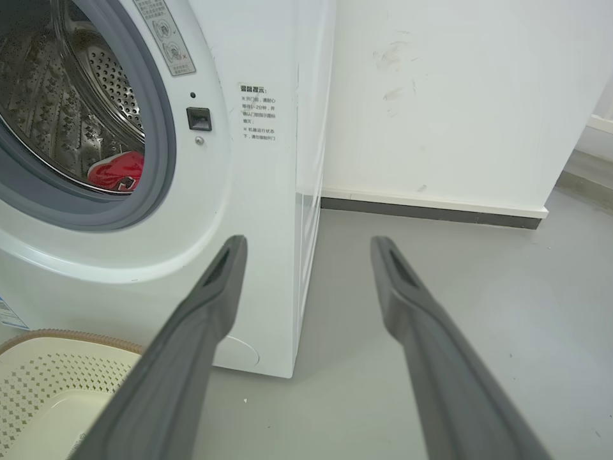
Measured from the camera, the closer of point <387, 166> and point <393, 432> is point <393, 432>.
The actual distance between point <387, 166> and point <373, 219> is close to 0.180 m.
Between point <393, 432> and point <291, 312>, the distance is 0.300 m.
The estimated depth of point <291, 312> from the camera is 0.453 m.
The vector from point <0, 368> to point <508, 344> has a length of 0.943 m.
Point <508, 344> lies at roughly 0.686 m from the camera.
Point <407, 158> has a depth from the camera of 0.917 m.
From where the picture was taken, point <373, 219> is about 1.030 m away.
